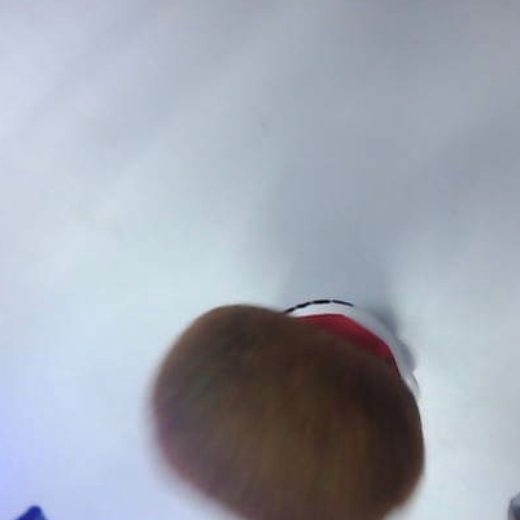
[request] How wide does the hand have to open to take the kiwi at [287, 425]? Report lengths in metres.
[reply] For the kiwi at [287, 425], the width is 0.048m.
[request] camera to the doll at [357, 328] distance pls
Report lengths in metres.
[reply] The doll at [357, 328] sits 0.195m from the camera.
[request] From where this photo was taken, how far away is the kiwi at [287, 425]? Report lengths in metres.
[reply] The estimated depth of the kiwi at [287, 425] from the camera is 0.131m.
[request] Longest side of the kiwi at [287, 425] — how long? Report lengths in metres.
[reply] The physical length of the kiwi at [287, 425] comes to roughly 0.068m.
